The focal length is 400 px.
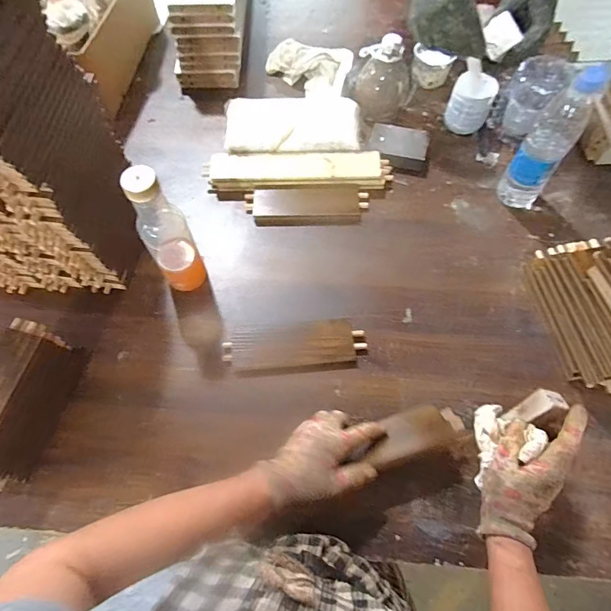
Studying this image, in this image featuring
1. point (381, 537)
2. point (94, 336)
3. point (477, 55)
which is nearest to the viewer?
point (381, 537)

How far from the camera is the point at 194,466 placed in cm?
50.5

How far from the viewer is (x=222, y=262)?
2.128 feet

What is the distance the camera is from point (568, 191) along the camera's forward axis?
706 millimetres

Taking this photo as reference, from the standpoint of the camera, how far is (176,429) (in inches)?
20.74

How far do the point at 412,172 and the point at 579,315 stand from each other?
356mm

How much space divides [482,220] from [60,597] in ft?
2.384

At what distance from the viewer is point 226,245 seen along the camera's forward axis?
2.177 feet

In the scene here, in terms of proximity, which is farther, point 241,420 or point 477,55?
point 477,55

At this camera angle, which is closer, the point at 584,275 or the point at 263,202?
the point at 584,275

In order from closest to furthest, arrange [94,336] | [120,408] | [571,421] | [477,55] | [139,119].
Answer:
[571,421], [120,408], [94,336], [477,55], [139,119]

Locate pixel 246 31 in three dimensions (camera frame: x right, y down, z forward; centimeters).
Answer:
(-12.4, -56.3, 88.8)

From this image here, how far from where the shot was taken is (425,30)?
2.087ft

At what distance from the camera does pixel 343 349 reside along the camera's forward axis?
0.575 metres

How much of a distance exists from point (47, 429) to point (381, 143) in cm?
68.1

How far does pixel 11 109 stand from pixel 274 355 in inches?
15.71

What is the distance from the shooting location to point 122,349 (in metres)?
0.579

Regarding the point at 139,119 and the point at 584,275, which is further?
the point at 139,119

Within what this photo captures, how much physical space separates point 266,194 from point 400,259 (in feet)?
0.810

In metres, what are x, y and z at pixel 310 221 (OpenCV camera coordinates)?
(0.007, -0.135, 0.681)

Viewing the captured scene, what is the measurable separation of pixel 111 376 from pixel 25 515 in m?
0.201

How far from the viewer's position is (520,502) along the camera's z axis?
1.293ft

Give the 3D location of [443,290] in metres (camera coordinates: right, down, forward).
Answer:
(0.211, -0.019, 0.626)
